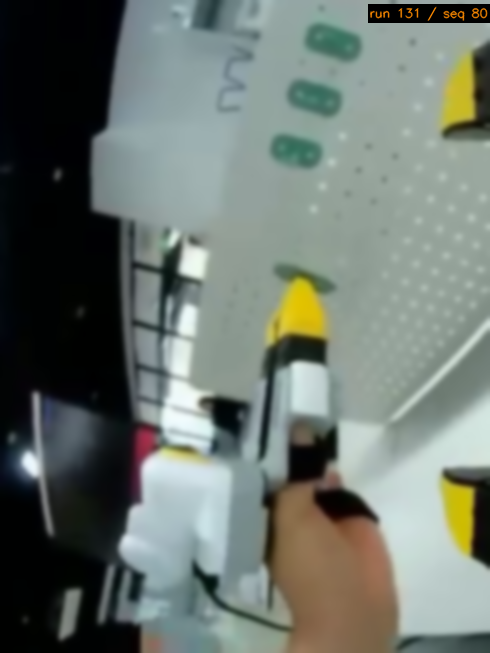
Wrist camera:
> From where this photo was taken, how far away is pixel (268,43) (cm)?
~21.2 cm
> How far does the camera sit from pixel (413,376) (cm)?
~48.8 cm
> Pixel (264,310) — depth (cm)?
~43.1 cm
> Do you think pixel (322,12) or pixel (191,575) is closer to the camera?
pixel (191,575)
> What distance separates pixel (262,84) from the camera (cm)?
~24.0 cm
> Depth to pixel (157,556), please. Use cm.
~14.1 cm
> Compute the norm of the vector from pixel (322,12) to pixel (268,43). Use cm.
~5.1 cm
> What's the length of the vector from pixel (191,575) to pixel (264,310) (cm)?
~32.0 cm
